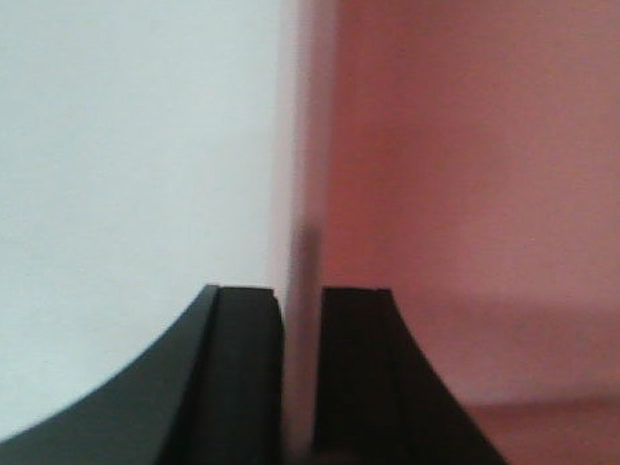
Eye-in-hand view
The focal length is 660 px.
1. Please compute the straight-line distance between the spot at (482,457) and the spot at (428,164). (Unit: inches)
5.0 in
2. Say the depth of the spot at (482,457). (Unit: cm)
7.5 cm
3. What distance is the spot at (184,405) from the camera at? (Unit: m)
0.079 m
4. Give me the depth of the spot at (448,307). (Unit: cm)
20.9 cm
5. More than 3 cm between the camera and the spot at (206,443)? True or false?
True
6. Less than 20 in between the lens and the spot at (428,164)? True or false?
True
